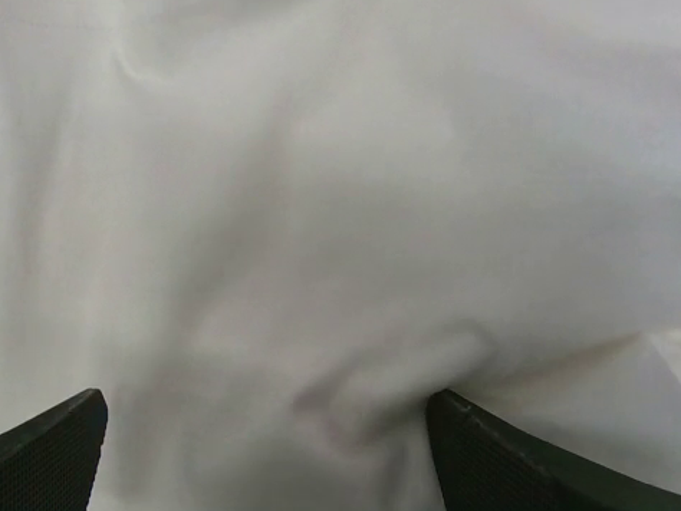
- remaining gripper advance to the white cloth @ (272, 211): 4 cm
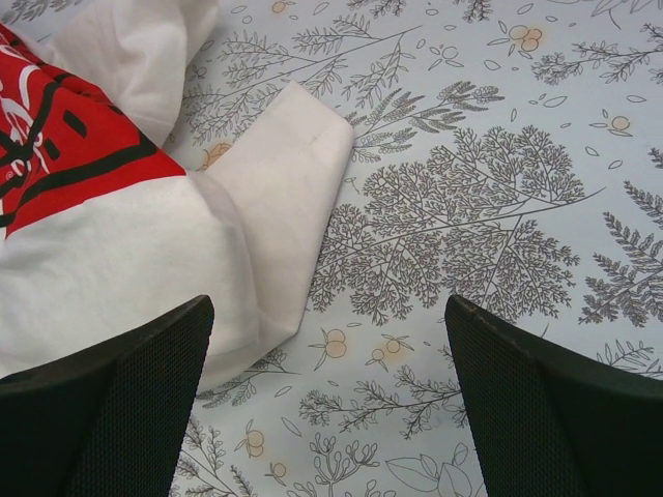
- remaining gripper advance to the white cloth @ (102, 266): 3 cm
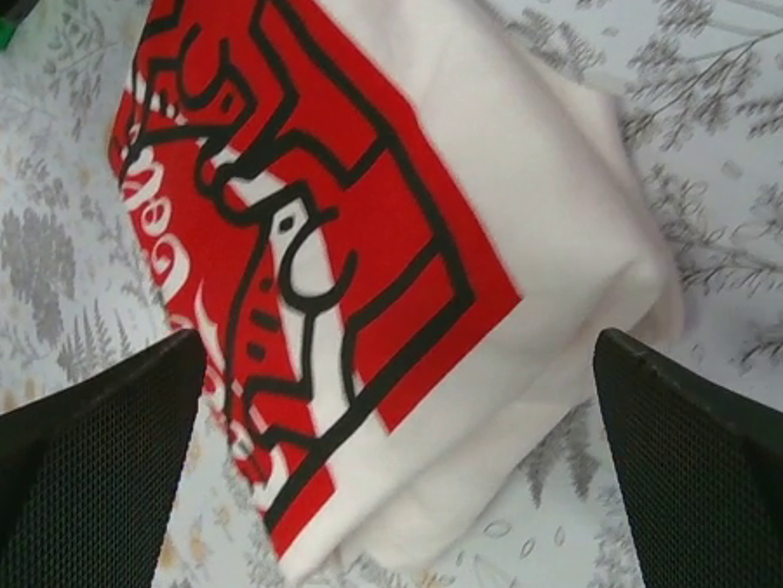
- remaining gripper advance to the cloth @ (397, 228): 7 cm
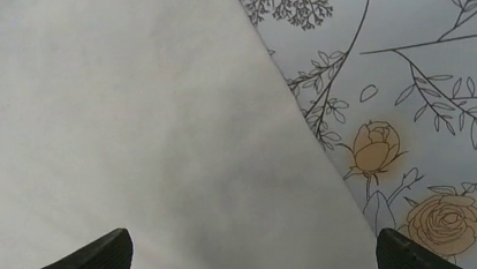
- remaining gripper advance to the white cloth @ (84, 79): 6 cm
